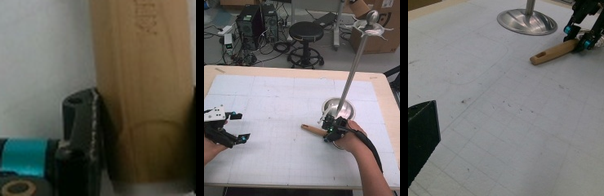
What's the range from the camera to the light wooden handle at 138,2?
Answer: 8.4cm
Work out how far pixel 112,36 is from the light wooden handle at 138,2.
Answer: 1.0cm
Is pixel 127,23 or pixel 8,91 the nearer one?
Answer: pixel 127,23
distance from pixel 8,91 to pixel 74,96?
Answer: 2.5cm
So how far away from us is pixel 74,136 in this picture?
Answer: 7.2cm
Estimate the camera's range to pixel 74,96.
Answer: 9.0cm
